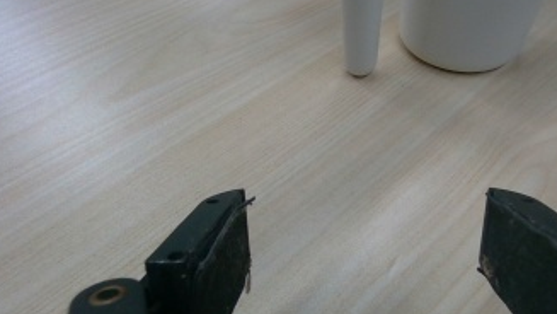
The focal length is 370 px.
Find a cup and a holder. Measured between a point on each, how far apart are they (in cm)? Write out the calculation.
Cup: pixel (474, 24), depth ≈ 17.9 cm
Holder: pixel (361, 28), depth ≈ 17.4 cm
Gap across the image ≈ 5.6 cm
Depth gap = 17.9 − 17.4 = 0.5 cm
Distance = √(gap across the image² + depth gap²) = √(5.6² + 0.5²) = 5.6 cm
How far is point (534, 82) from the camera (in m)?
0.197
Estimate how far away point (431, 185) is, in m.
0.157
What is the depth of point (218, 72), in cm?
20.3
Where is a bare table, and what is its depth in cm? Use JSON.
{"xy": [104, 110], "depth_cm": 18.5}
